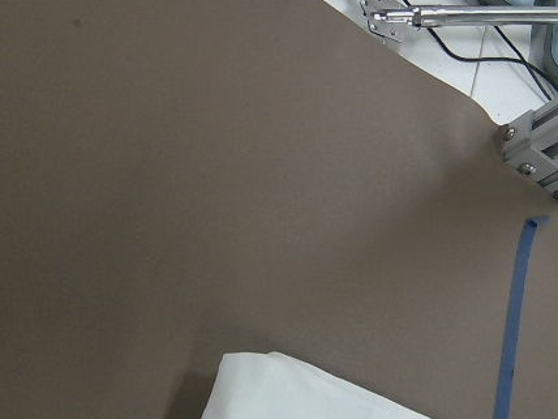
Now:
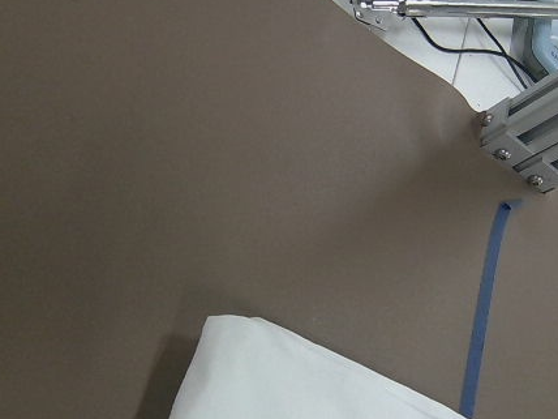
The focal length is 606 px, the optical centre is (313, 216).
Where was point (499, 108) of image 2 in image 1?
[522, 122]
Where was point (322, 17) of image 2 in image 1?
[336, 34]
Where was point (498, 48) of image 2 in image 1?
[517, 56]
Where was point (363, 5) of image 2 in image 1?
[377, 17]
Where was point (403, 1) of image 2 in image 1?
[418, 12]
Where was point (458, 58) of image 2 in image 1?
[476, 67]
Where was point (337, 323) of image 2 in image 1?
[358, 353]
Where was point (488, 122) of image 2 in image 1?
[511, 135]
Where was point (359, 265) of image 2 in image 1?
[380, 291]
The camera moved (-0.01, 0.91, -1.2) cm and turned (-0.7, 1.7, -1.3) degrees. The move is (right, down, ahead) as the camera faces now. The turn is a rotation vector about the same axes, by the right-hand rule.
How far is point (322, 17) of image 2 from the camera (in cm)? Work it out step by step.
Match in image 1: (336, 34)
Lens distortion: small
Corrected for the turn = (336, 34) rotated by (0.7, -1.7, 1.3) degrees = (322, 26)
Parallax in y = 26 - 17 = 9 px, too small to triangulate
Depth by eye ≈ 37.6 cm
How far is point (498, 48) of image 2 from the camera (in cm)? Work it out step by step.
Match in image 1: (517, 56)
Lens distortion: small
Corrected for the turn = (517, 56) rotated by (0.7, -1.7, 1.3) degrees = (501, 54)
Parallax in y = 54 - 48 = 6 px, too small to triangulate
Depth by eye ≈ 66.8 cm
